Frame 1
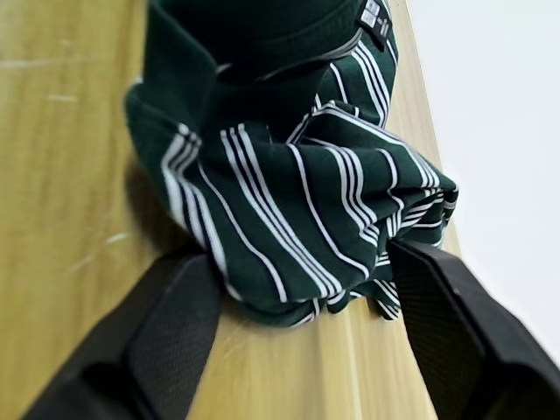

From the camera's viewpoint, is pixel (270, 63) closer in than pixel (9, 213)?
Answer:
No
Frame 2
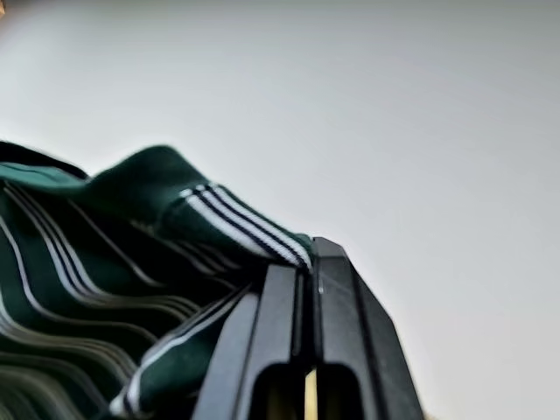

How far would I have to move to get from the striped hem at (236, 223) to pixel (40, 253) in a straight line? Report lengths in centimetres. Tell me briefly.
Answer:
Around 10.5 centimetres, point to point.
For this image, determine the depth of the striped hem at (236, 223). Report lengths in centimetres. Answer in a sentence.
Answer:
I'd say 7.2 centimetres.
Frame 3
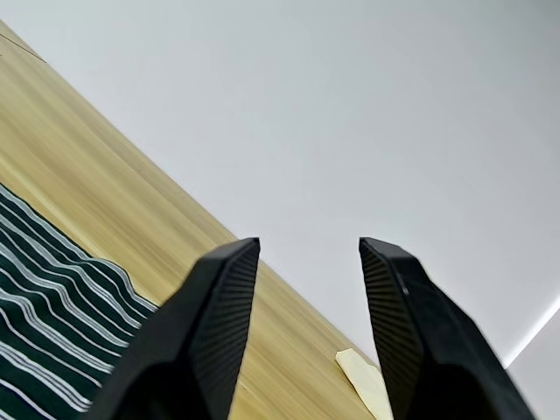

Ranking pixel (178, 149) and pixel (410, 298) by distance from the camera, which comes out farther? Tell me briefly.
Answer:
Probably pixel (178, 149).
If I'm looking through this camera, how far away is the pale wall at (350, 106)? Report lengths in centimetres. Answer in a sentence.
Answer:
I'd estimate 61.1 centimetres.
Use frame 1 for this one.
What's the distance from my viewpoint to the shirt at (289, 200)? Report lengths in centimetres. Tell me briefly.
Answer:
10.2 centimetres from the camera.
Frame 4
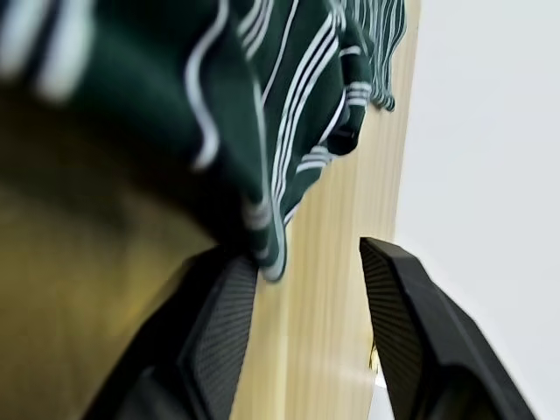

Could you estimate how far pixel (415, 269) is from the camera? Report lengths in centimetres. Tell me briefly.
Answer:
Roughly 6.9 centimetres from the viewpoint.
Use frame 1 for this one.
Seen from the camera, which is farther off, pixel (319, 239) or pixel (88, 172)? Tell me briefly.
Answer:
Looks like pixel (319, 239).
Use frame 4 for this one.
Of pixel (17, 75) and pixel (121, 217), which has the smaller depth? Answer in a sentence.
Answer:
Pixel (17, 75) is the nearer one.
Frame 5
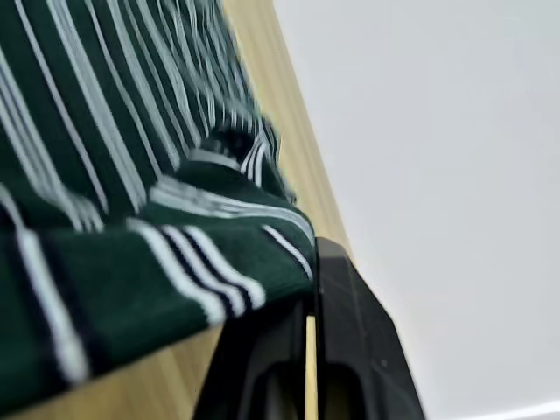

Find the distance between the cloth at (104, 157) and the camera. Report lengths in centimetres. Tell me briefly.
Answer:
Looks like 12.8 centimetres.
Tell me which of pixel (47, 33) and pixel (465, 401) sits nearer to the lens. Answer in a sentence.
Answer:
I'd say pixel (47, 33).
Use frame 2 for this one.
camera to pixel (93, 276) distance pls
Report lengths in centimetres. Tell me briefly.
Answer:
Close to 11.1 centimetres.
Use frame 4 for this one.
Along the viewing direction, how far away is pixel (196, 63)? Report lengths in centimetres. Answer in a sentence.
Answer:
The camera is 6.2 centimetres from pixel (196, 63).
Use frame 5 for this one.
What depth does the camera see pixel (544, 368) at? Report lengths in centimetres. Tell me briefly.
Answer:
59.0 centimetres.
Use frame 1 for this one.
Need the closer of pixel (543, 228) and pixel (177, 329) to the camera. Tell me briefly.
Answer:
Pixel (177, 329), it seems.
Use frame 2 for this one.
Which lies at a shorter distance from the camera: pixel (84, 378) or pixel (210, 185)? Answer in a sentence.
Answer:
Pretty sure it's pixel (210, 185).
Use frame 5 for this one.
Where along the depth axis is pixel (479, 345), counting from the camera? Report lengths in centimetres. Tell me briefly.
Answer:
Roughly 62.5 centimetres from the viewpoint.
